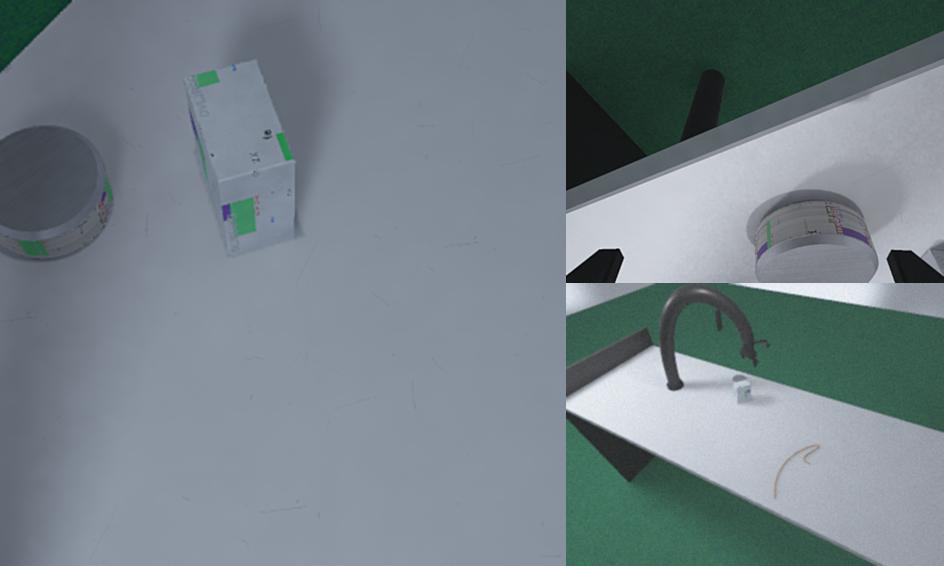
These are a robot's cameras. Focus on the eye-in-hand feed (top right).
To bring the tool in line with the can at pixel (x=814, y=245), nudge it right.
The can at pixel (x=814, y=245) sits 18 cm from the camera.
